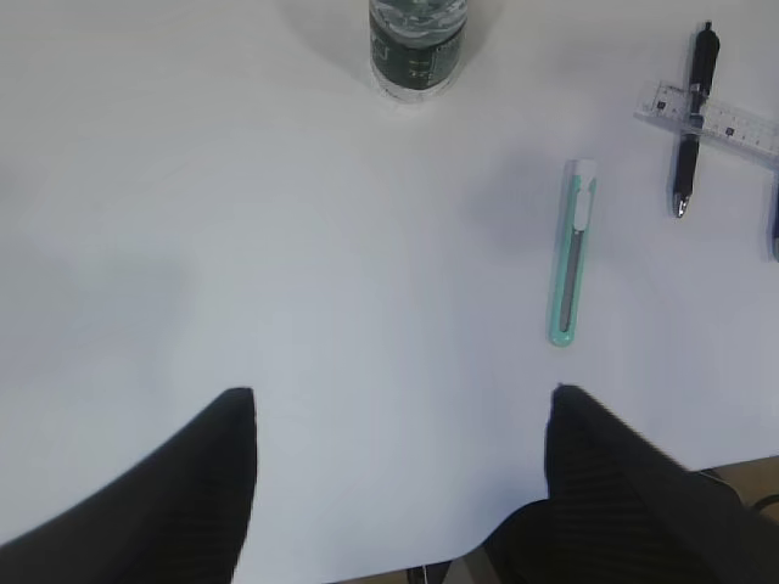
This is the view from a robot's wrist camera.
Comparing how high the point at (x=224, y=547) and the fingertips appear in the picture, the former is lower.
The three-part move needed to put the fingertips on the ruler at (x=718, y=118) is 22.8 cm right, 2.1 cm up and 33.7 cm forward.
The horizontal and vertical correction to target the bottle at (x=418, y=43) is 1.2 cm right and 7.2 cm up.
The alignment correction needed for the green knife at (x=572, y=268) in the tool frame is 11.8 cm right and 6.9 cm down.
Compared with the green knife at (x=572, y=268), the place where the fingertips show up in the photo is lower.
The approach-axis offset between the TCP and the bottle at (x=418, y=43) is 27.0 cm.
